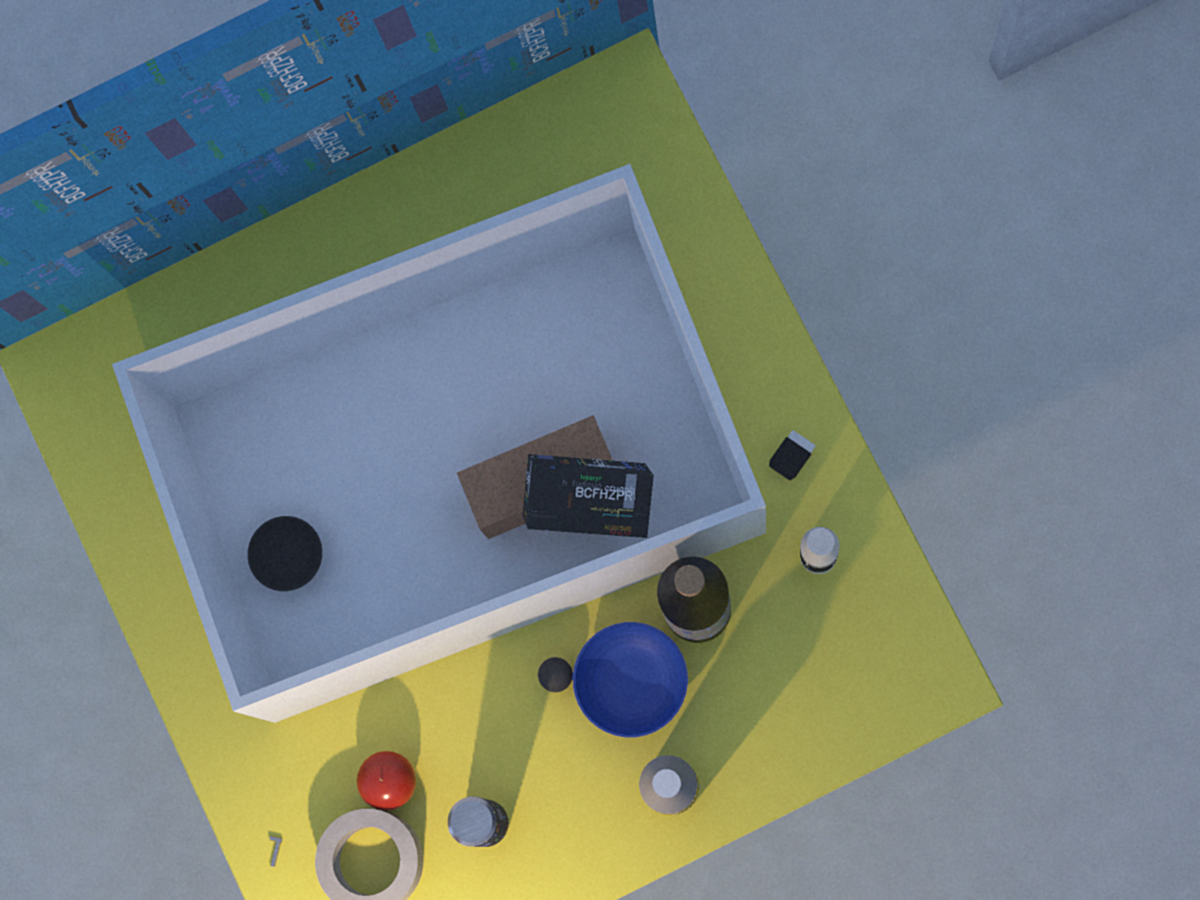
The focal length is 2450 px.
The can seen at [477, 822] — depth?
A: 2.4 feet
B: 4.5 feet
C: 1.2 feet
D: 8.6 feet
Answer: D
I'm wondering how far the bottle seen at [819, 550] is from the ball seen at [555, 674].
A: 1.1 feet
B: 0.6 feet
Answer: A
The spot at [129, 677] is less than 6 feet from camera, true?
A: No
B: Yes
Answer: A
